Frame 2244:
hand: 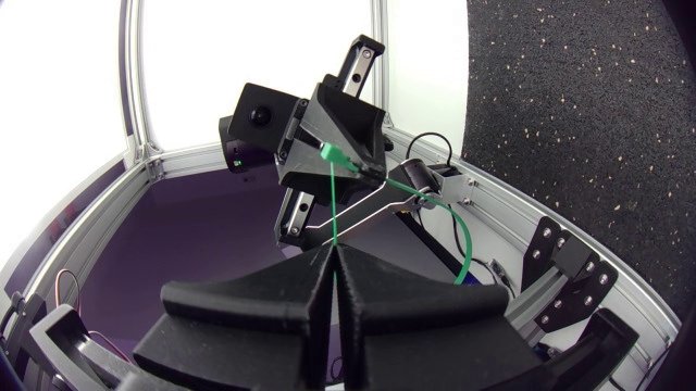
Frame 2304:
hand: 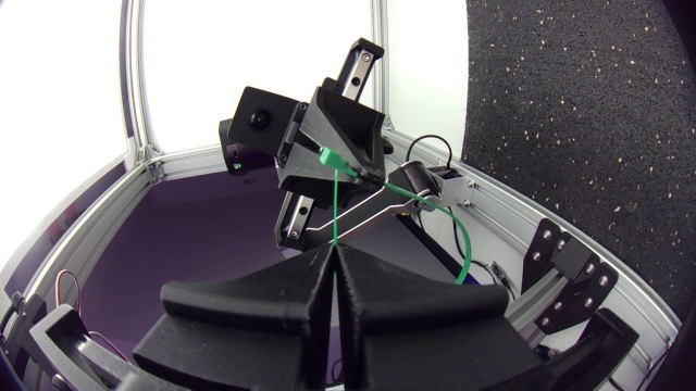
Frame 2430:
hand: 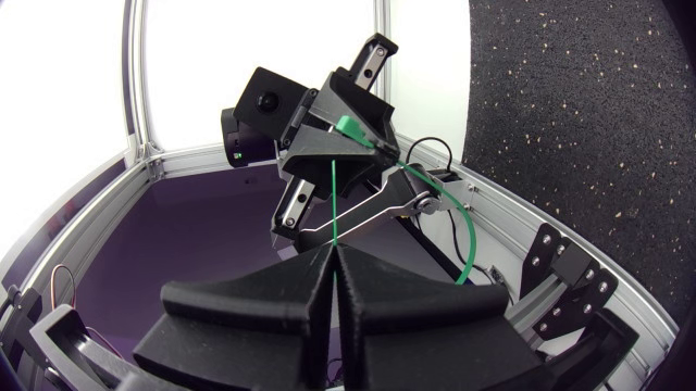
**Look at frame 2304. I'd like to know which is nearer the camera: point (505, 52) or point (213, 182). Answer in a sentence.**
Point (505, 52) is in front.

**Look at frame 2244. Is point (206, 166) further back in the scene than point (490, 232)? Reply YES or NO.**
YES.

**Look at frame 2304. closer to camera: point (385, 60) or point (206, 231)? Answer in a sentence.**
Point (385, 60) sits closer.

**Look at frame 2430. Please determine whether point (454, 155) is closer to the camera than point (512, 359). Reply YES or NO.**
NO.

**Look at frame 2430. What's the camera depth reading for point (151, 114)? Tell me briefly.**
Looks like 566 mm.

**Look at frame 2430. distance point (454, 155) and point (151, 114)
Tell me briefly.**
Somewhere around 826 mm.

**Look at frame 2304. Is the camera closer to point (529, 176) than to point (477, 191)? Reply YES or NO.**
YES.

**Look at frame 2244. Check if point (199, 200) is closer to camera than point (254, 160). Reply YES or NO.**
NO.

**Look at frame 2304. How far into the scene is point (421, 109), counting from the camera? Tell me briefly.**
Somewhere near 580 mm.

